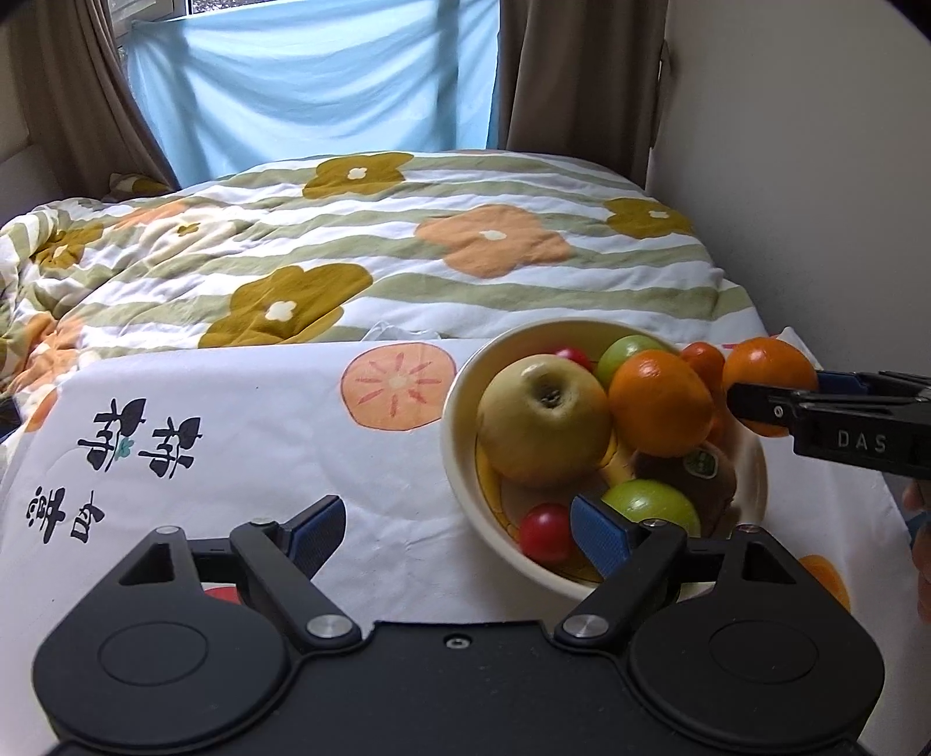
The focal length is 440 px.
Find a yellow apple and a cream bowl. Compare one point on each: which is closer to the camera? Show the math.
Yellow apple: pixel (544, 419), depth ≈ 20.2 cm
Cream bowl: pixel (460, 419), depth ≈ 23.9 cm
Comparison: 20.2 < 23.9
Closer to the camera: yellow apple
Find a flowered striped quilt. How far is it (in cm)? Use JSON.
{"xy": [408, 250], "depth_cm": 73.2}
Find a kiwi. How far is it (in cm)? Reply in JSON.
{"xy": [693, 471], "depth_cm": 20.2}
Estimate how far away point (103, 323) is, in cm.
65.1
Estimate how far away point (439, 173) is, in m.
0.956
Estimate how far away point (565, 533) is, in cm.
19.7
